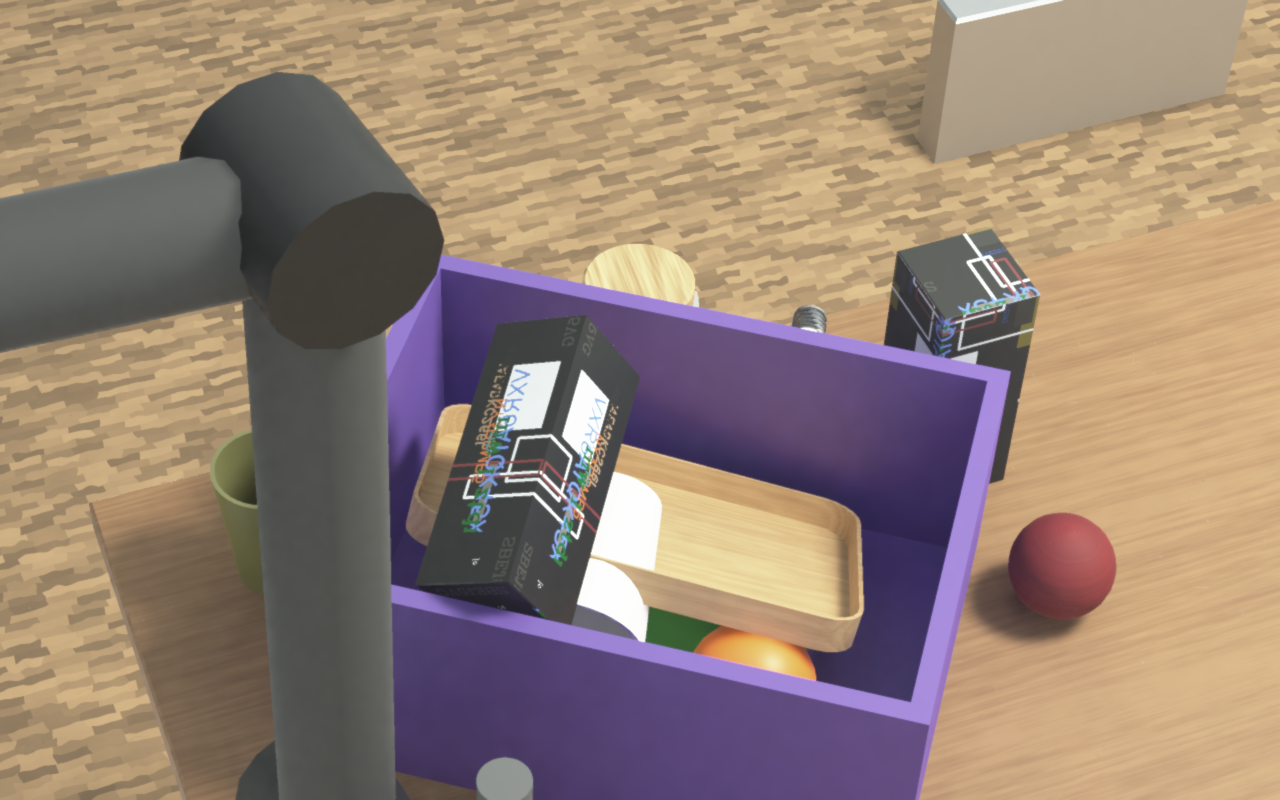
| the box at (x=532, y=470) depth | 5 feet |
| point (x=483, y=476) camera depth | 5 feet |
| sensor-to-point (x=903, y=608) distance | 6 feet |
